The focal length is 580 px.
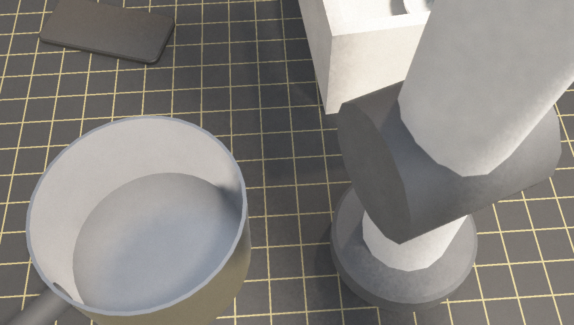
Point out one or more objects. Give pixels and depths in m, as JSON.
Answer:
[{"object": "phone", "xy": [108, 30], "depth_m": 0.653}, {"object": "pot", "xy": [139, 227], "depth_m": 0.539}]

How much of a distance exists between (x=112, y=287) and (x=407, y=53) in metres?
0.341

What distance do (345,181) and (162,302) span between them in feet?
0.671

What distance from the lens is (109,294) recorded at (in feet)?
1.666

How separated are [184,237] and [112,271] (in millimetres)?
70

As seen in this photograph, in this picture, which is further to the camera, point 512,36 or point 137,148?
point 137,148

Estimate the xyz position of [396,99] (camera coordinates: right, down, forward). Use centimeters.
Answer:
(6.5, -3.7, 34.3)

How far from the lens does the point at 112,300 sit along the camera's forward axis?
50.5 centimetres

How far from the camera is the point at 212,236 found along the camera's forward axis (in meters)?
0.534

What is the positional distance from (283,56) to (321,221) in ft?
0.665

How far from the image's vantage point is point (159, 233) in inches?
21.08

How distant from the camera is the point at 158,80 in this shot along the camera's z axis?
628 mm

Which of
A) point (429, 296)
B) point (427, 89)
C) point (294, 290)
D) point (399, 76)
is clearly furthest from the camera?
point (399, 76)

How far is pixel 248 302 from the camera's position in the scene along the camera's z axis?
1.664ft

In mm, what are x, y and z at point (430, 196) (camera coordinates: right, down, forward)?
(81, 19, 329)

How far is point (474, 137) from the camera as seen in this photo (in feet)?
0.960

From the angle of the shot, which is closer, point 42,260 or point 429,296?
point 42,260

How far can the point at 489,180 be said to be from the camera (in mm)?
339
